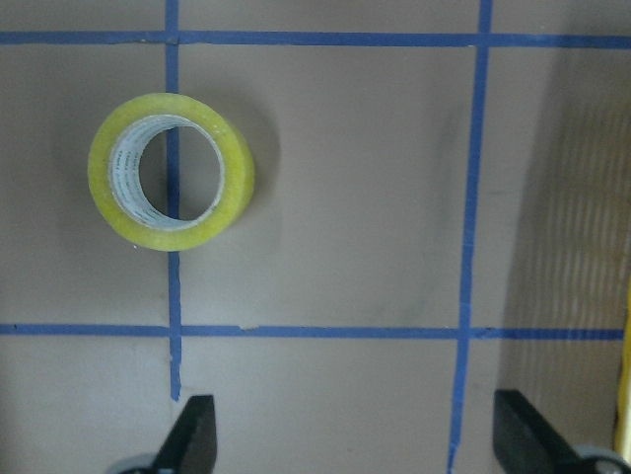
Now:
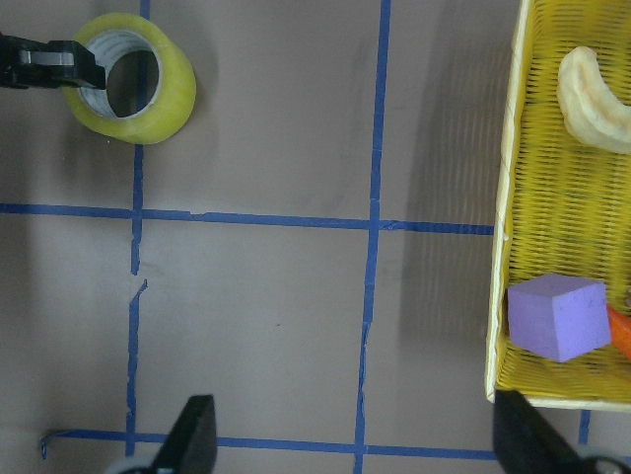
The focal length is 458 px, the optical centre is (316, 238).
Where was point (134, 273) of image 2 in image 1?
[175, 398]
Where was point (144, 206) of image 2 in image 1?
[183, 322]
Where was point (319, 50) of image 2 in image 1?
[396, 124]
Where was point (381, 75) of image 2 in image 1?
[473, 153]
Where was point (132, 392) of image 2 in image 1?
out of view
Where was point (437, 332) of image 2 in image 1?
hidden
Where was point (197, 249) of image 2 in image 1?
[250, 369]
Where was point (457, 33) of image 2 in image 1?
[572, 95]
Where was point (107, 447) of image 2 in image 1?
out of view
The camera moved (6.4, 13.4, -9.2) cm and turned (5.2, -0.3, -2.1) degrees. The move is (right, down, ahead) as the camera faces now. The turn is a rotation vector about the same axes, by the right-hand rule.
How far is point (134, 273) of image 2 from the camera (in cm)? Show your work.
Match in image 1: (175, 398)
Lens distortion: small
With the camera's turn undone = (175, 398) rotated by (-5.2, 0.3, 2.1) degrees = (166, 440)
Parallax in y = 440 − 273 = 167 px
Pixels from centre = 440 − 238 = 202 px
Depth = (focal length × move down − pixels from centre × move ahead) ÷ parallax = (458 × 13.4 − 202 × (-9.2)) ÷ 167 = (6137.2 − (-1858.4)) ÷ 167 = 7995.6 ÷ 167 = 47.9 cm
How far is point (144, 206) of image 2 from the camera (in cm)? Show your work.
Match in image 1: (183, 322)
Lens distortion: small
With the camera's turn undone = (183, 322) rotated by (-5.2, 0.3, 2.1) degrees = (179, 361)
Parallax in y = 361 − 206 = 155 px
Pixels from centre = 361 − 238 = 123 px
Depth = (focal length × move down − pixels from centre × move ahead) ÷ parallax = (458 × 13.4 − 123 × (-9.2)) ÷ 155 = (6137.2 − (-1131.6)) ÷ 155 = 7268.8 ÷ 155 = 46.9 cm
